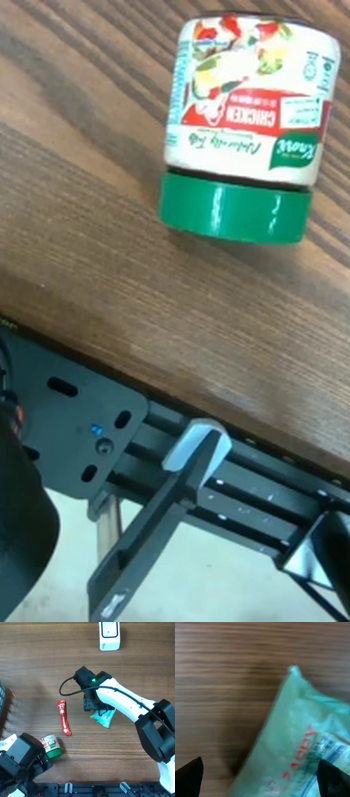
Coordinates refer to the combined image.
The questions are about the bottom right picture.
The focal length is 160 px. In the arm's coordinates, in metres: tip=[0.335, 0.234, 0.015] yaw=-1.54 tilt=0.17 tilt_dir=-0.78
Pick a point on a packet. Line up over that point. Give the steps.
Packet: at (310, 744)
Spot straight below the gripper: (258, 762)
Gap right in the image ~ 0.028 m
Gap up in the image ~ 0.017 m
Image right, in the arm's axes = (cos(yaw), sin(yaw)) = (cos(-1.54), sin(-1.54)) = (0.031, -1.000)
Image up, in the arm's axes = (-sin(yaw), cos(yaw)) = (1.000, 0.031)
Move = gap right * image right + gap up * image up = 0.028 * (0.031, -1.000) + 0.017 * (1.000, 0.031) = (0.018, -0.027) m
Target = tip + move = (0.335, 0.234) + (0.018, -0.027) = (0.353, 0.207) m
Length of the move = sqrt(0.018**2 + (-0.027)**2) = 0.032 m
Lined up to begin with (within 0.02 m)? 0.032 >= 0.02, so no
